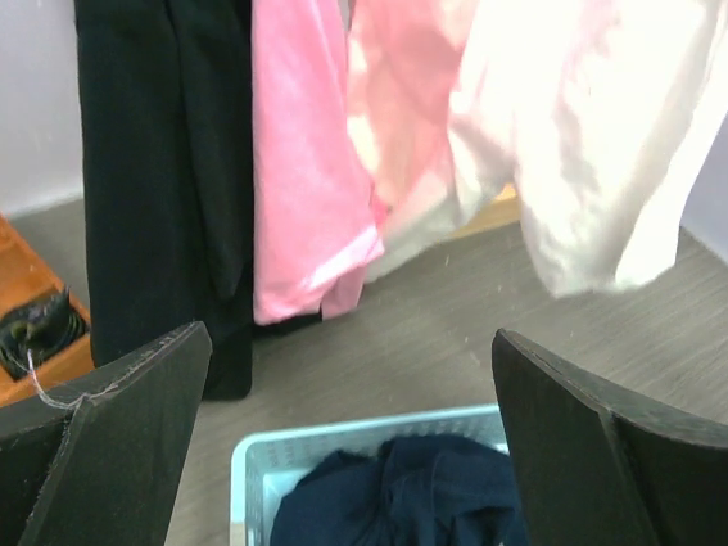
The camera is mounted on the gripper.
Operator: Give me the range from the camera to the blue basket at pixel (x=254, y=455). Use mm.
Robot: 416 millimeters
Operator: Camera distance of the spot at (x=68, y=120) (mm)?
Robot: 604 millimeters
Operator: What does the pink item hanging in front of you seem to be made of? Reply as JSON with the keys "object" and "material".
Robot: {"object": "pink hanging item", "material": "fabric"}
Operator: Between the spot at (x=514, y=341) and the blue basket at pixel (x=254, y=455), how far is it (mm)?
Robot: 341 millimeters
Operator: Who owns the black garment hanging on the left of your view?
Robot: I can't tell from the photo who owns it.
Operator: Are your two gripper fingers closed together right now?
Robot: No, they're apart.
